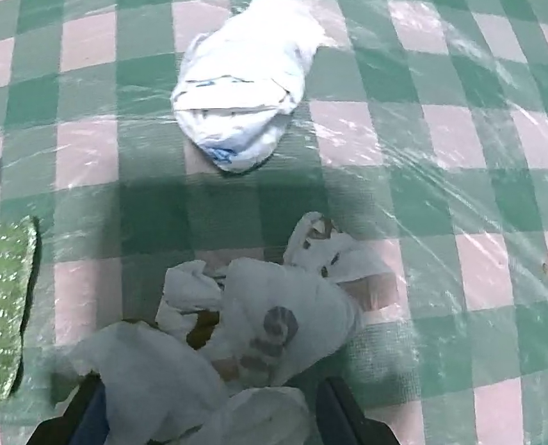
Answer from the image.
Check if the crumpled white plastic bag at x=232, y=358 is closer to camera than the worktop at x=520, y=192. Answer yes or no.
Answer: yes
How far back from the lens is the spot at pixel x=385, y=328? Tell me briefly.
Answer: The z-distance from the camera to the spot at pixel x=385, y=328 is 15.6cm.
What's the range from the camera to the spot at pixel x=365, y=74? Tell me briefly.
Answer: The spot at pixel x=365, y=74 has a depth from the camera of 19.0cm.
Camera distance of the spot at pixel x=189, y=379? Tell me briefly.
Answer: The spot at pixel x=189, y=379 is at a depth of 10.5cm.
